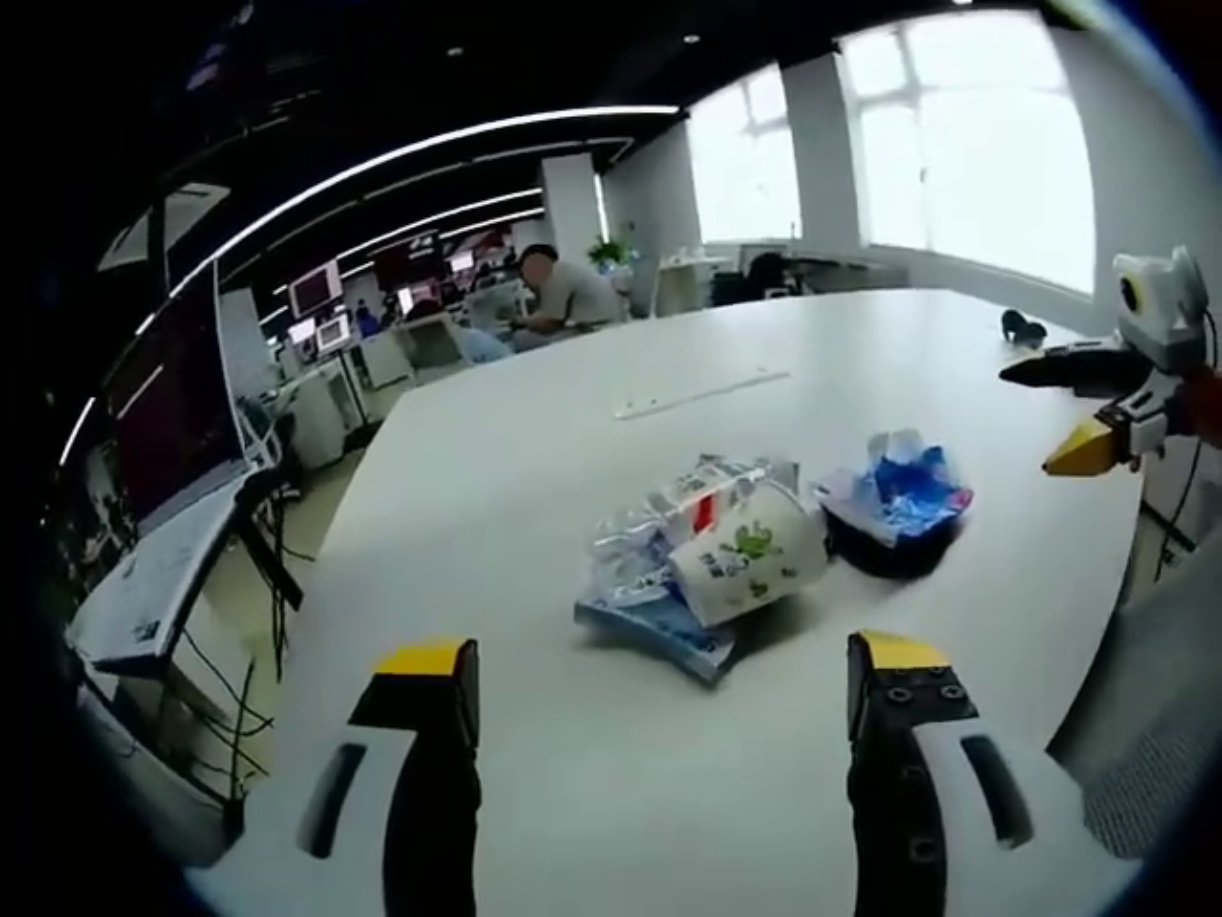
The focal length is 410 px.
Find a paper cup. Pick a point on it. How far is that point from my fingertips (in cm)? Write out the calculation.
Where the fingertips would meet: at (641, 627), depth: about 12.4 cm
Paper cup: at (760, 553), depth: about 22.1 cm
Ahead = object depth - fingertip depth = 22.1 - 12.4 = 9.7 cm
Right of the fingertips: about 6.6 cm
Down from the fingertips: about -0.4 cm
Total distance = sqrt(ahead^2 + right^2 + down^2) = sqrt(9.7^2 + 6.6^2 + (-0.4)^2) = 11.7 cm
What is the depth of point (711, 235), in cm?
398.9
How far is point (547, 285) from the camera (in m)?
2.007
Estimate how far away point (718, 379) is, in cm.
63.1
